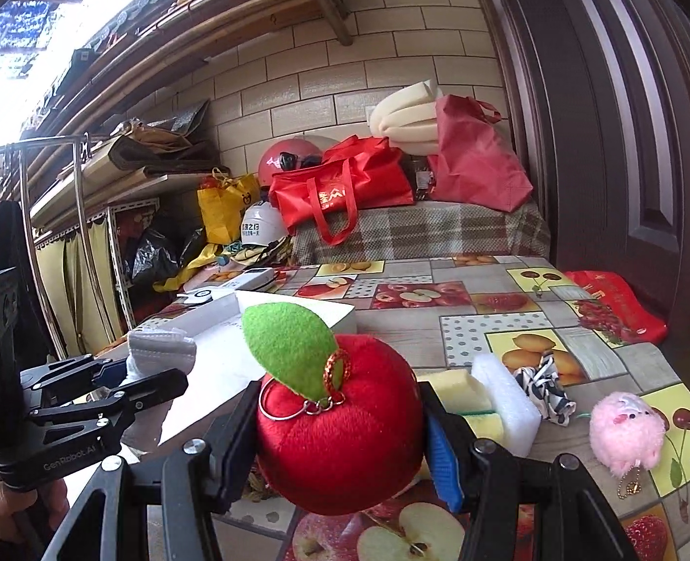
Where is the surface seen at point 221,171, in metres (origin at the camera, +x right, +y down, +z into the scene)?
(-0.528, -0.482, 1.177)

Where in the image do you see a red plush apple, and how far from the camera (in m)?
[343,438], 0.079 m

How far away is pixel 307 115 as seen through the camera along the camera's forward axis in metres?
1.096

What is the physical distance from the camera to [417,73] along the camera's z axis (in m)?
0.956

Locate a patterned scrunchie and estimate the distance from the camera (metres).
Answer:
[544,384], 0.199 metres

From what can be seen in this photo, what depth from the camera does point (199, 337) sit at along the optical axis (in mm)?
430

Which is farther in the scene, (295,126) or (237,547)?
(295,126)

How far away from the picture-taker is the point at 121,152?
697mm

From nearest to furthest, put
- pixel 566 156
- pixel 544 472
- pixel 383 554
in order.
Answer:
pixel 544 472 → pixel 383 554 → pixel 566 156

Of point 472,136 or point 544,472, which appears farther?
point 472,136

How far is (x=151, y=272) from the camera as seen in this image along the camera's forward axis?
101.5cm

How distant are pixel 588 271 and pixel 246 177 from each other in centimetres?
123.0

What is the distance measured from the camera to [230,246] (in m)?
1.062

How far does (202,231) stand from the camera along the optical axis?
1.057m

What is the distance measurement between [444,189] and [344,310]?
0.574 m

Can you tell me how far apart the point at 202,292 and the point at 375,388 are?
0.623 meters

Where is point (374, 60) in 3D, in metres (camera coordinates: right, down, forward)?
(0.121, -0.881, 0.973)

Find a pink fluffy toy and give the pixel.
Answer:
(628, 433)

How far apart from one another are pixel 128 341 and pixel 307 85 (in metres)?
1.239

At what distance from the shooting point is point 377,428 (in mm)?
81
